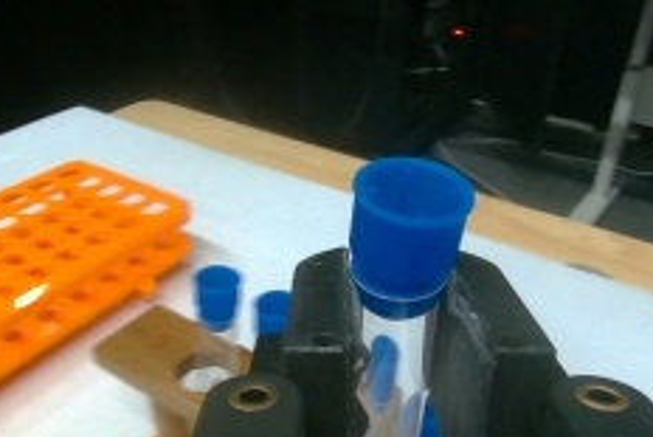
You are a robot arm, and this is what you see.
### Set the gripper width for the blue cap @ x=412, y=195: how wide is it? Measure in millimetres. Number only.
13

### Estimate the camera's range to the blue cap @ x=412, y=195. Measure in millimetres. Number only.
73

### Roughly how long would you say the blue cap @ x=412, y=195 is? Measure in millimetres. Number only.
19

